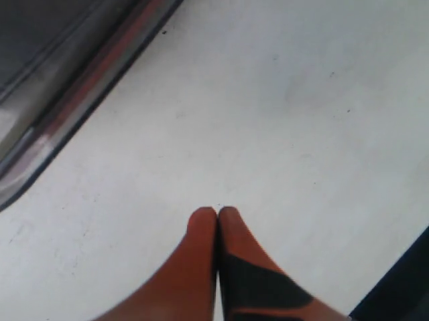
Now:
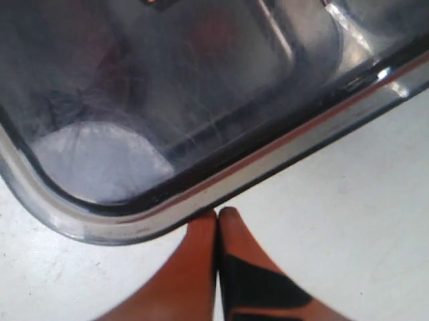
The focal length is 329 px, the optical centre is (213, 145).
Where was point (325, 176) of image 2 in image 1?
[164, 102]
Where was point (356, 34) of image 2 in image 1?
out of view
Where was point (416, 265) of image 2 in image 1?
[263, 169]
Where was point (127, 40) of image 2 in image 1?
out of view
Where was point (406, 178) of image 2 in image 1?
[239, 91]
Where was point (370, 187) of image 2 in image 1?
[208, 105]
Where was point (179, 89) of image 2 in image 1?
out of view
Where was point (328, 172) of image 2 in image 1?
[165, 98]
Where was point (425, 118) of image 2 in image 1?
[244, 28]
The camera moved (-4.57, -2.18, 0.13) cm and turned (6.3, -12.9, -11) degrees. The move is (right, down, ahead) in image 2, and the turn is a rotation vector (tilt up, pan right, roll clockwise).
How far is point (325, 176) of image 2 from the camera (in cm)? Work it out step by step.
Same point in image 1: (164, 102)
Lens distortion: small
Corrected for the turn = (164, 102) rotated by (-6.3, 12.9, 11) degrees = (244, 137)
Shift in x = 244 - 325 = -81 px
Pixels from centre = 244 - 213 = 31 px
Depth = (focal length · move right - pixels from centre · move ahead) / shift = (329 · (-4.57) - 31 · 0.13) / (-81) = (-1503.53 - 4.03) / (-81) = -1507.56 / (-81) = 18.6 cm
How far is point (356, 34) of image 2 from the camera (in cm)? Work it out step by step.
Same point in image 1: out of view, so can't triangulate
Depth by eye ≈ 18.0 cm
